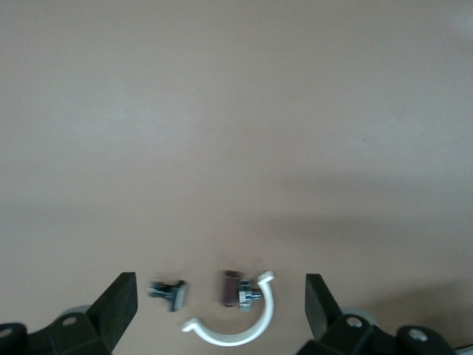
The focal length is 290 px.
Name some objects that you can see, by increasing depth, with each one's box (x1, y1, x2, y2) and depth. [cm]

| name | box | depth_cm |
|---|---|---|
| metal bolt | [148, 280, 187, 312] | 53.0 |
| metal bolt | [239, 280, 263, 312] | 53.9 |
| white curved plastic handle | [182, 271, 274, 347] | 55.1 |

